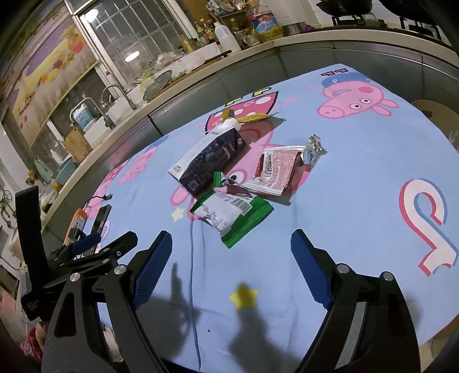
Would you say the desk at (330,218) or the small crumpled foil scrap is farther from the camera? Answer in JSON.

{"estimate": "small crumpled foil scrap"}

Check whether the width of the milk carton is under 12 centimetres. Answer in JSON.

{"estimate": true}

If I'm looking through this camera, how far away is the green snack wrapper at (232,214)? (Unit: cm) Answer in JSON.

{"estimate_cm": 18.7}

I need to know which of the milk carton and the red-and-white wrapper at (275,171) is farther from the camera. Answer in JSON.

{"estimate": "milk carton"}

